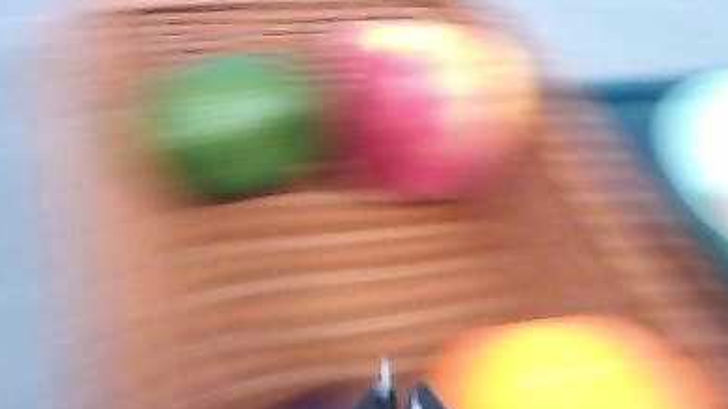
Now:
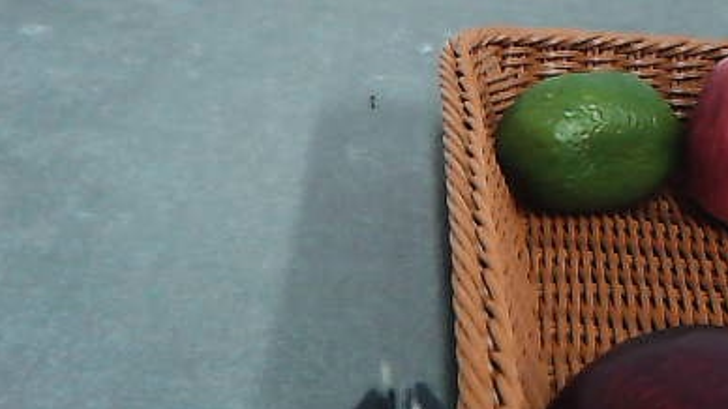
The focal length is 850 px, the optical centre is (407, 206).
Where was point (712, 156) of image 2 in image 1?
[351, 136]
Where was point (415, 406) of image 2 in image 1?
on the gripper
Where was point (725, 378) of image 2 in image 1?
out of view
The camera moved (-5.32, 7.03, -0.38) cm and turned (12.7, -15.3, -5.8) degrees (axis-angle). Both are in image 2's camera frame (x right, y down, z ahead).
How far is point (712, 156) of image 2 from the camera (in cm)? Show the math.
Match in image 1: (351, 136)
Lens distortion: small
Without the rotation = (351, 136) rotated by (-12.7, 15.3, 5.8) degrees = (579, 333)
Shift in y = 333 − 156 = 177 px
Pixels from centre = 333 − 206 = 127 px
Depth = (focal length × move down − pixels from centre × move ahead) ÷ shift = (850 × 7.03 − 127 × (-0.38)) ÷ 177 = (5975.5 − (-48.26)) ÷ 177 = 6023.76 ÷ 177 = 34.0 cm
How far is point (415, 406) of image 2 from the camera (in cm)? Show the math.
Match in image 1: it moves with the camera, so can't triangulate
Depth by eye ≈ 11.8 cm
